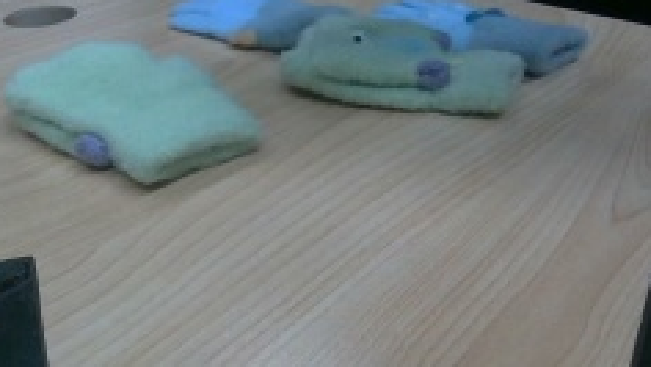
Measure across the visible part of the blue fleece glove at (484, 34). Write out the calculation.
True size ≈ 12.9 cm
Edge pixels: (376, 11), (578, 55)
Apparent size = √((578 - 376)² + (55 - 11)²) = 207 px
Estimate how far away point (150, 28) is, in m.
0.39
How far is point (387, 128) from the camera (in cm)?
28.0
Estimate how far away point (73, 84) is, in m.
0.27
